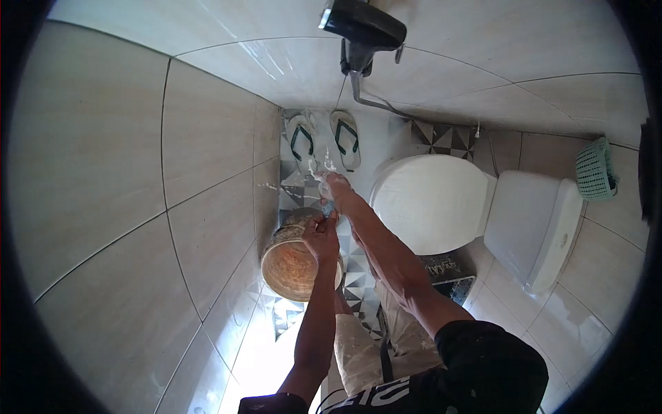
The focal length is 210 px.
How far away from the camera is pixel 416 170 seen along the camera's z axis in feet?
1.937

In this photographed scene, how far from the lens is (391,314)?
0.517 m

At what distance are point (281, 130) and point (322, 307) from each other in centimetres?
78.4

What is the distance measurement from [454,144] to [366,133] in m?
0.475

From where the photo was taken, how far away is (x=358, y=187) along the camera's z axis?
3.448 ft

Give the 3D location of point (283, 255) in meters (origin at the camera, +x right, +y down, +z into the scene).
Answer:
(-0.231, 0.397, 0.960)

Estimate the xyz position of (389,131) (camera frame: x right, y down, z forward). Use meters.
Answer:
(0.279, -0.205, 0.974)

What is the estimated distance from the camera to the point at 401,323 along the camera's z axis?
46.1cm

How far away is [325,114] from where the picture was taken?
3.084 ft

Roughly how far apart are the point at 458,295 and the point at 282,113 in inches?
54.06

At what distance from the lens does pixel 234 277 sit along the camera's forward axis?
0.482 metres

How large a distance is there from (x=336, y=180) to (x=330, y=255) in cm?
16.5

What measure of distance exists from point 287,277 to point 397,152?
2.560 ft

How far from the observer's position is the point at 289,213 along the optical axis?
1.036 metres

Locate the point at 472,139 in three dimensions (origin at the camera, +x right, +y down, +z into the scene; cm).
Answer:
(79.4, -19.2, 98.4)

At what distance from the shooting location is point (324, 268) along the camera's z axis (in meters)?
0.413

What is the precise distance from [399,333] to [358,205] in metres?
0.402

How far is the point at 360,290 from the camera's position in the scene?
1.150 m
